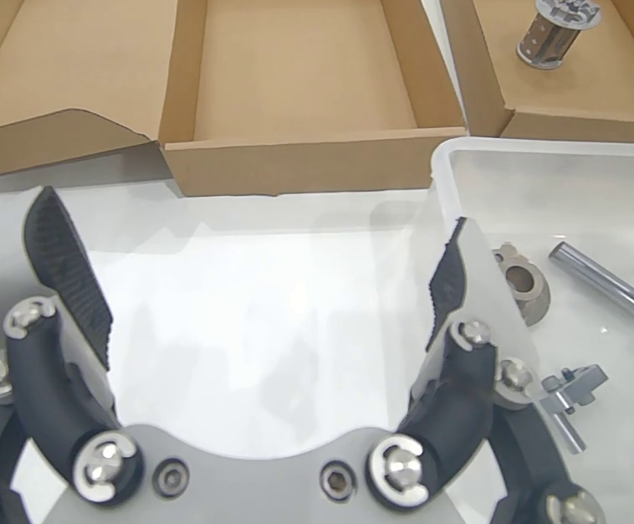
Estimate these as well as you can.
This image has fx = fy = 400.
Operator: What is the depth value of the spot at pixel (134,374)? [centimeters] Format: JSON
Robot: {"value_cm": 25.8}
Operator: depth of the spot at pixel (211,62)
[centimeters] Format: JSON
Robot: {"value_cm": 36.3}
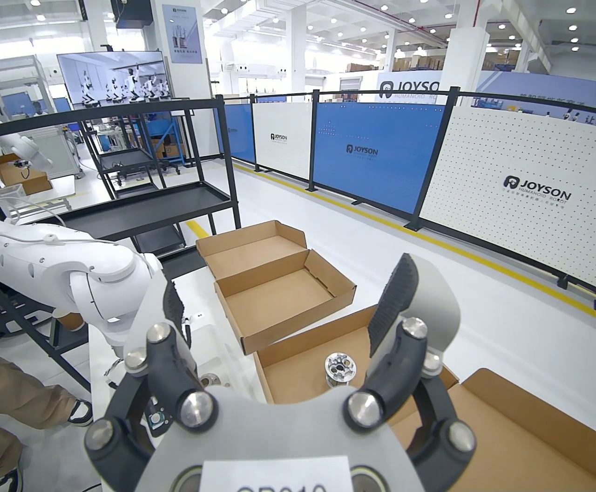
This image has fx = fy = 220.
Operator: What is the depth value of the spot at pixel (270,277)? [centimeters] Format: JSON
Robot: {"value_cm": 67.3}
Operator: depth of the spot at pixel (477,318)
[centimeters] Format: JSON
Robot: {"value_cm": 104.1}
